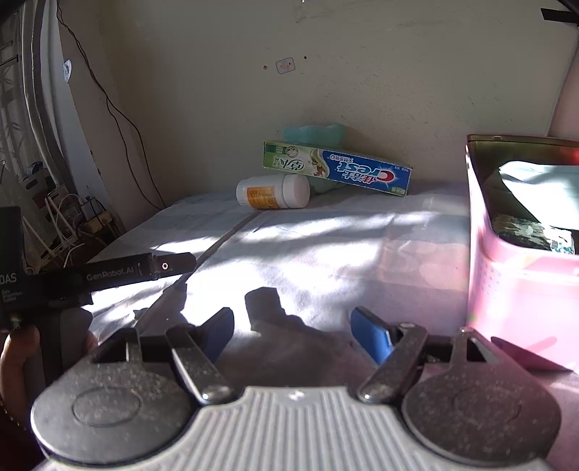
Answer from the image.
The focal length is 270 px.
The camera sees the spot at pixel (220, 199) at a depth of 53.7 centimetres.
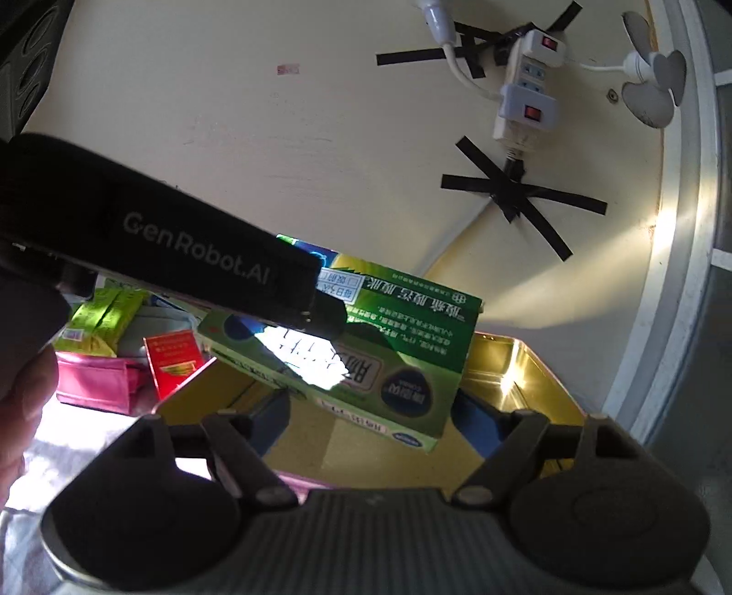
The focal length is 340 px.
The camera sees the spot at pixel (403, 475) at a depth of 25.2 centimetres.
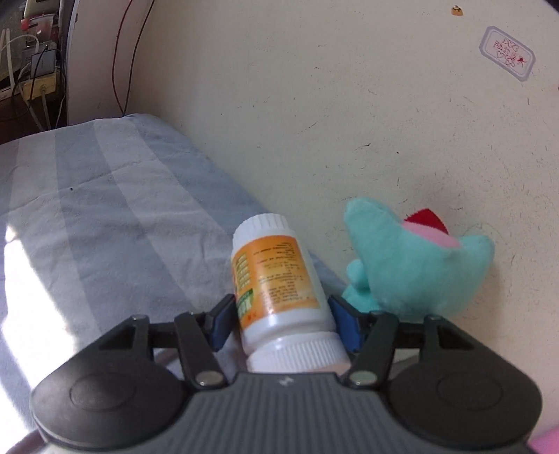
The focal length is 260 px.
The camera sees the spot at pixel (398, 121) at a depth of 14.6 centimetres.
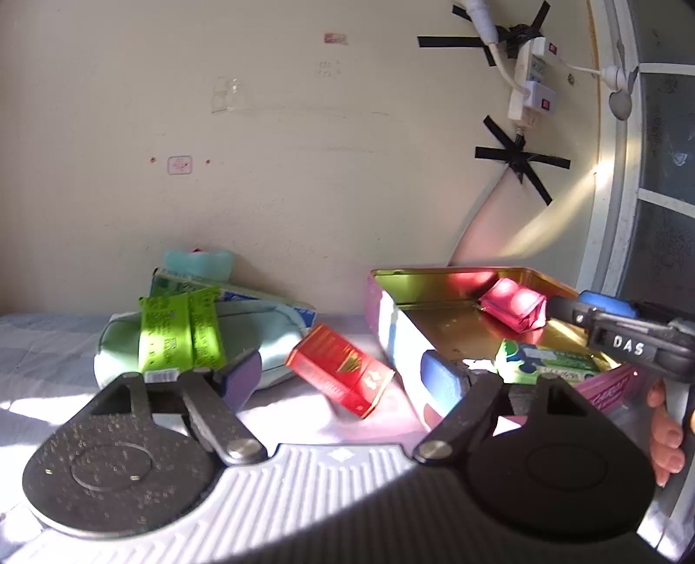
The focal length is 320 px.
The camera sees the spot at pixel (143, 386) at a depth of 7.8 centimetres.
